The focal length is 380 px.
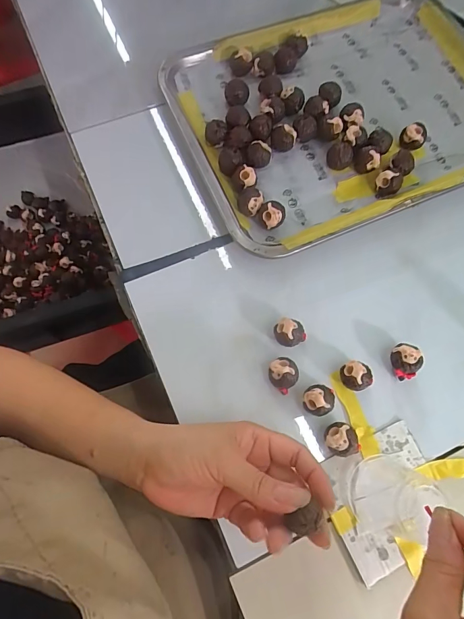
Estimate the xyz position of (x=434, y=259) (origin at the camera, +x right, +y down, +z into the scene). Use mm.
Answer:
(196, -49, 364)

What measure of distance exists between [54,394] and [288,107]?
1.183ft

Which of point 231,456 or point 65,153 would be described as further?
point 65,153

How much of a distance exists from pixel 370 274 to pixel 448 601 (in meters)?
0.243

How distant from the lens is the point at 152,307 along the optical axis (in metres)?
0.342

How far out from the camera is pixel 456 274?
0.364m

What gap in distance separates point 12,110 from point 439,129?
0.653 meters

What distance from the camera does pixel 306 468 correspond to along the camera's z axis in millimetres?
264

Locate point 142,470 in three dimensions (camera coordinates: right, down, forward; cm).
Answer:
(-6.2, 11.1, 25.9)

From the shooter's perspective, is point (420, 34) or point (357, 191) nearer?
point (357, 191)

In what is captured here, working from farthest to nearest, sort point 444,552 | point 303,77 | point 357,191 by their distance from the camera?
point 303,77, point 357,191, point 444,552

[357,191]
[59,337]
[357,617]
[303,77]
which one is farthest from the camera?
[59,337]

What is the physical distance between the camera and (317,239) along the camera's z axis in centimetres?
34.5

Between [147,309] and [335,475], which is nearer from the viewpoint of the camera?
[335,475]

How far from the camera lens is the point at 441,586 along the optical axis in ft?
0.637

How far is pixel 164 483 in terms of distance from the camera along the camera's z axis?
0.824ft

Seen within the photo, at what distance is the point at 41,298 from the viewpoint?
598 millimetres

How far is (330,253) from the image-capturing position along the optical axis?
0.346m

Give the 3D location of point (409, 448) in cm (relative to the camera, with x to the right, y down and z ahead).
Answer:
(14.8, 11.5, 31.2)

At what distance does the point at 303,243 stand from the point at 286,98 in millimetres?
173

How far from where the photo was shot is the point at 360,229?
0.353 metres

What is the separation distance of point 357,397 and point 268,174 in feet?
0.772

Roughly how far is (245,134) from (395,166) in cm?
15.5
